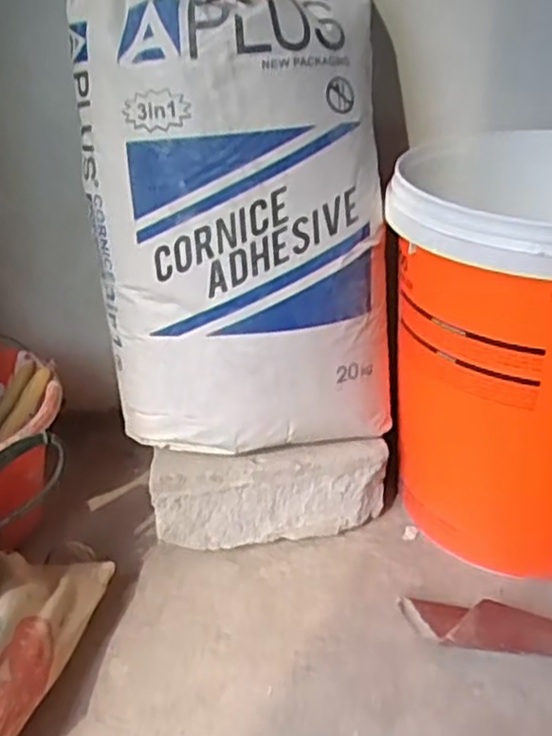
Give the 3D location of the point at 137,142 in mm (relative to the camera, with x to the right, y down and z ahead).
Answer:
(-120, -195, 623)

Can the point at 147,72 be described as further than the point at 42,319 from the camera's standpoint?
No

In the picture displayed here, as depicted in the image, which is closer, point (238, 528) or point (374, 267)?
point (374, 267)

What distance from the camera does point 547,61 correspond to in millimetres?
791

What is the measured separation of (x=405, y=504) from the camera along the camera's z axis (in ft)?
2.753

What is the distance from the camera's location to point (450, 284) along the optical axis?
628 millimetres

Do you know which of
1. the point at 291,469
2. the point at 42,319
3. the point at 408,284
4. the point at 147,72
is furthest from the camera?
the point at 42,319

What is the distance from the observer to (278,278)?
0.658 m

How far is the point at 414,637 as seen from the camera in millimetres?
697

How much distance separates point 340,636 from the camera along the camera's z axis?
0.712 meters

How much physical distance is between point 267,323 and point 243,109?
18.9 centimetres

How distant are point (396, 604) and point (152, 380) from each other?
31.9cm

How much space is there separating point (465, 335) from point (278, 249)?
17.8cm

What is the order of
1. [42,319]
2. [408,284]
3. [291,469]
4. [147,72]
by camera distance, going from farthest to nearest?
1. [42,319]
2. [291,469]
3. [408,284]
4. [147,72]

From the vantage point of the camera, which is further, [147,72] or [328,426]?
[328,426]

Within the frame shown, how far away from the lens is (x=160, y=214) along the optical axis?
0.643 meters

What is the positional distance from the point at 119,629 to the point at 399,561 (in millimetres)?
290

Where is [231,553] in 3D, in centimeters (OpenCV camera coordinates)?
(-4.7, 19.4, 78.6)

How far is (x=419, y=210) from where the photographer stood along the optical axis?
0.627m

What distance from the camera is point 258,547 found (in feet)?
2.594

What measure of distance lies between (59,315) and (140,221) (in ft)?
0.975

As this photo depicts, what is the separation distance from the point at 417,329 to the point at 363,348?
0.177 ft

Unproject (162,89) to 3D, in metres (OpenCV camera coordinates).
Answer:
(-0.095, -0.233, 0.600)
